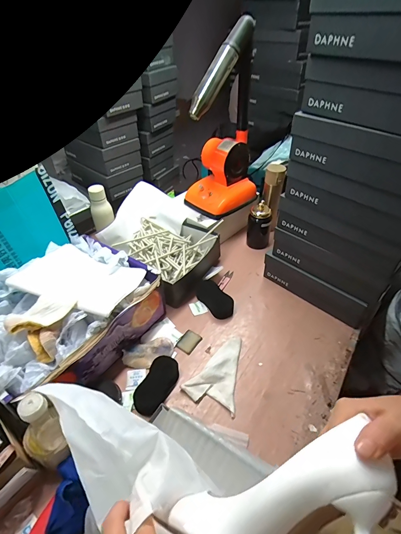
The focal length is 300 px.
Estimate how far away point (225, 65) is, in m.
0.79
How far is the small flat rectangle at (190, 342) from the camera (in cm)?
77.3
